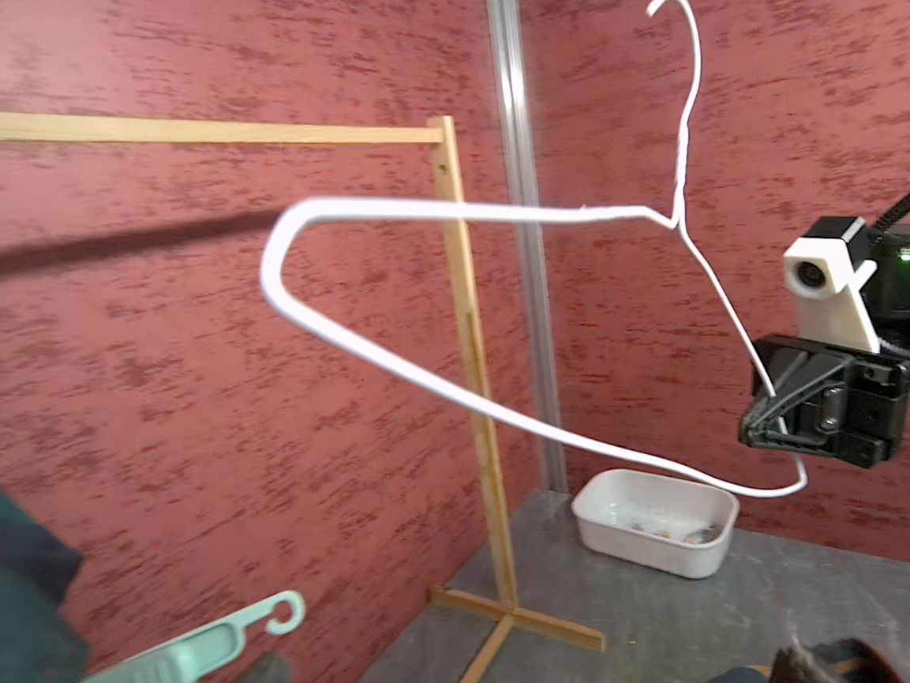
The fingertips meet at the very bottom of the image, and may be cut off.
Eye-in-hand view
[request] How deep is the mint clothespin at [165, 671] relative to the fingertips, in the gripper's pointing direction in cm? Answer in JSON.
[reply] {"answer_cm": 3.7}
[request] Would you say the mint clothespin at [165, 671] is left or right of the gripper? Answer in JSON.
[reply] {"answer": "left"}
